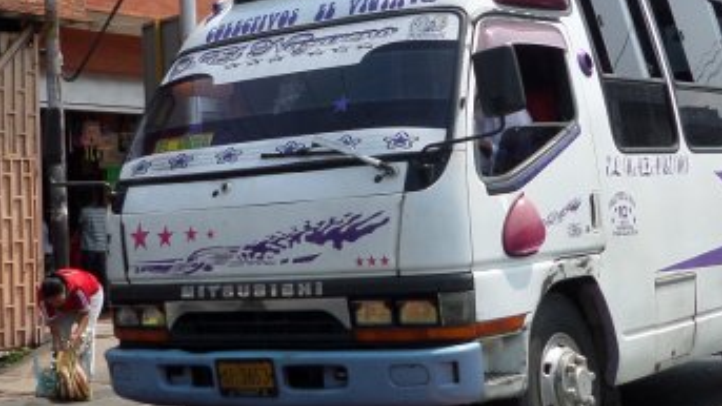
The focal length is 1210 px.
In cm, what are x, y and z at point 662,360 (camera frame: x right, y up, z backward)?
(175, -92, -697)

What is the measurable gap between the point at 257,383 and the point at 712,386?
4.65 metres

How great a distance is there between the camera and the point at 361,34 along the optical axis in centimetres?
611

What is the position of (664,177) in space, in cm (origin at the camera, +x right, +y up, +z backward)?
(180, 15, -710)

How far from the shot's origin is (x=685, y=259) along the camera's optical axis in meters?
7.26

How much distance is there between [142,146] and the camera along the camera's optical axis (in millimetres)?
6629

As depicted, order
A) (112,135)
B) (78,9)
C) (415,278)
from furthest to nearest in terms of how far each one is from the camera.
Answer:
(112,135) > (78,9) > (415,278)

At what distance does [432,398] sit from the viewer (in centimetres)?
538

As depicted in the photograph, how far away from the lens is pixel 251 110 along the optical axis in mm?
6263

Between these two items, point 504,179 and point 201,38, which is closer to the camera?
point 504,179

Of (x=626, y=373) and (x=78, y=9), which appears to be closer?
(x=626, y=373)

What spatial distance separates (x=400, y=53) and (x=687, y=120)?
2.50 metres

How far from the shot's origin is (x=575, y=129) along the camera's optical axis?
628 centimetres

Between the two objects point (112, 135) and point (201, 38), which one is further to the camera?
point (112, 135)

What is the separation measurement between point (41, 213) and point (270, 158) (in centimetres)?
941

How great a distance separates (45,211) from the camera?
17094 millimetres

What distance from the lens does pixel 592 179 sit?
6.35 m

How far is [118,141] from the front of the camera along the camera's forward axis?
18169mm

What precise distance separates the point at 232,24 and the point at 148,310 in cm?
166

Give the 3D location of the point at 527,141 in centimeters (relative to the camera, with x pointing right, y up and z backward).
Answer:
(82, 30, -593)

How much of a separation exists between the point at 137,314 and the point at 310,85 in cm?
149

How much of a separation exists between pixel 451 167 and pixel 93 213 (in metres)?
12.2

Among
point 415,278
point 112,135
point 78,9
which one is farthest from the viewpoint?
point 112,135
